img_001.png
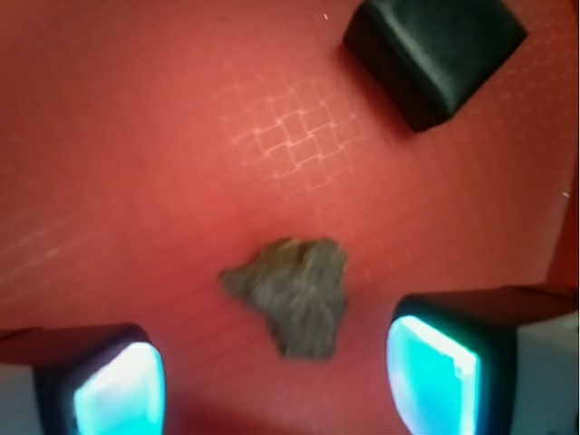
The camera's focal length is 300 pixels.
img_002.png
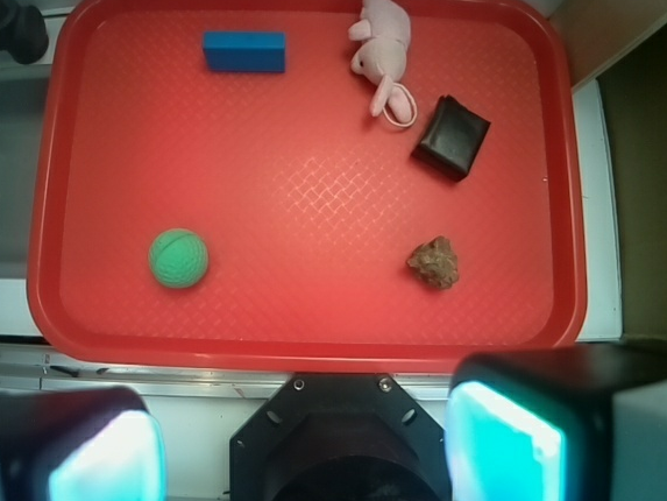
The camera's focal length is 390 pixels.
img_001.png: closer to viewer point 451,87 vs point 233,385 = point 451,87
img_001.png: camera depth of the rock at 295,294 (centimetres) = 7.5
